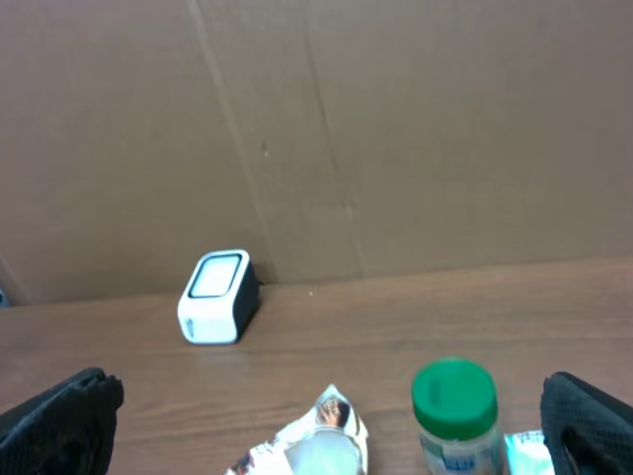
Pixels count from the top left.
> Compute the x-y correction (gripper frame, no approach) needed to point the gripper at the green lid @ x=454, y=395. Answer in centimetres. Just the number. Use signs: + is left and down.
(-8.9, 17.8)
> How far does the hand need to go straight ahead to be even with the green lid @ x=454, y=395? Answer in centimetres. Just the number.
17.8
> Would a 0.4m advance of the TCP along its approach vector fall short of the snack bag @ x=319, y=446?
No.
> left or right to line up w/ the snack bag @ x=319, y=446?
left
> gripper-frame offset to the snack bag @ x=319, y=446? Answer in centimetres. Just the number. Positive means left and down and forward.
(1.7, 24.1, 18.2)
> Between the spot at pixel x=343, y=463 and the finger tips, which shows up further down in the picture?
The spot at pixel x=343, y=463.
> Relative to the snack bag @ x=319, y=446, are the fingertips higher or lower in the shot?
Higher.
